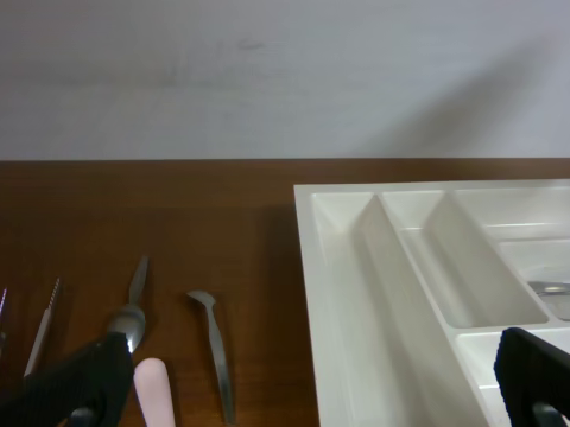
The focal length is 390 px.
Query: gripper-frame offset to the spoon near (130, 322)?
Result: 14.9 cm left, then 14.0 cm down, then 16.6 cm forward
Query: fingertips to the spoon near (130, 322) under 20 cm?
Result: nope
